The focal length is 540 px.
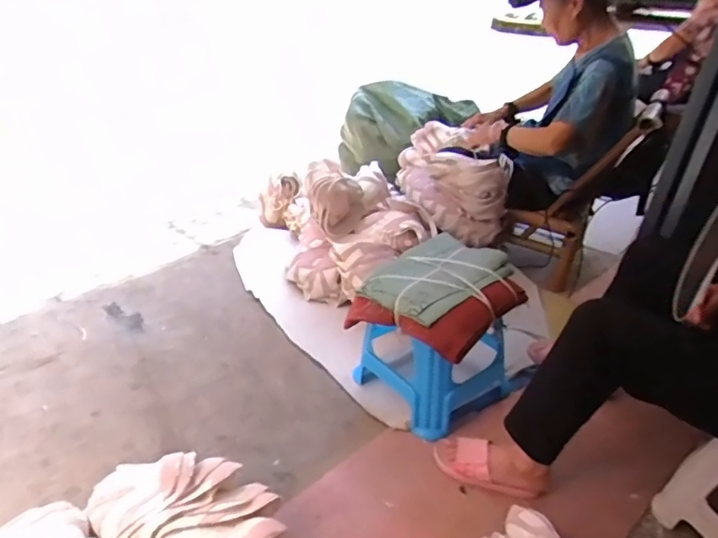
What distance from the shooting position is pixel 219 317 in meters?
1.657

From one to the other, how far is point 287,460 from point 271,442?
0.058 meters

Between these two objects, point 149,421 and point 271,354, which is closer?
point 149,421

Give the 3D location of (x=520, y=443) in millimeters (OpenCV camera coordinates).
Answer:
(341, 368, 1141)

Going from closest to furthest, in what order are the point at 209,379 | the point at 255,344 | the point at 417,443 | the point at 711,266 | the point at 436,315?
1. the point at 711,266
2. the point at 436,315
3. the point at 417,443
4. the point at 209,379
5. the point at 255,344

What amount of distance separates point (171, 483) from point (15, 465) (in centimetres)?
47.7

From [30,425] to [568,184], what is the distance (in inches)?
63.72

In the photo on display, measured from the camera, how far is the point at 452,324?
111.2cm

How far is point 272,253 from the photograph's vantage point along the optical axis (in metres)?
1.919

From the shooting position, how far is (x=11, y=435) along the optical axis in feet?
4.136

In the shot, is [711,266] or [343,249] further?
[343,249]

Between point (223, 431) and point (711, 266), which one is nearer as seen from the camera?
point (711, 266)

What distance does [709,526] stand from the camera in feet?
3.377

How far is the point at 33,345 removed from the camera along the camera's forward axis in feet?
5.189

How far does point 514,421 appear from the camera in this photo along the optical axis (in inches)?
44.81

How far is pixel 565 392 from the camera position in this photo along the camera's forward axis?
105.3cm

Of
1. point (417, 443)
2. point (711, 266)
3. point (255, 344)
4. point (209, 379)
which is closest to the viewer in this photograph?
point (711, 266)

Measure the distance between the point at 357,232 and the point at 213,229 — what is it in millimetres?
741

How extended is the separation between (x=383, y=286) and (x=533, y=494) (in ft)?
1.783

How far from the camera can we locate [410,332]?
1148mm

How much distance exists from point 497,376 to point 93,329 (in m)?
1.190

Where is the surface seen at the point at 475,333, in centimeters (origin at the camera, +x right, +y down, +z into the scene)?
(24.0, 13.3, 111.3)

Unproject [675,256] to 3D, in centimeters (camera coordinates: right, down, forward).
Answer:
(64.5, -2.6, 109.9)
